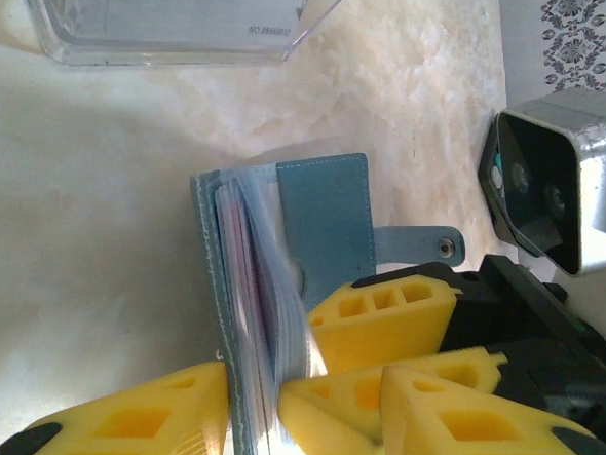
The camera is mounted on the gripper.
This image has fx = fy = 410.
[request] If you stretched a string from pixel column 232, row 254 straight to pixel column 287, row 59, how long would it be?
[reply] 12.0cm
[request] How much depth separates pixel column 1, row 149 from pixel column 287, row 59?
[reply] 9.0cm
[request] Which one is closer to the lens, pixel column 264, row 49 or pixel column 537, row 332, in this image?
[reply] Pixel column 537, row 332
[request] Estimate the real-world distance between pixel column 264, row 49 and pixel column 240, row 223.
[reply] 9.9cm
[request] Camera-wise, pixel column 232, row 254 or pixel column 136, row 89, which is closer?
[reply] Pixel column 232, row 254
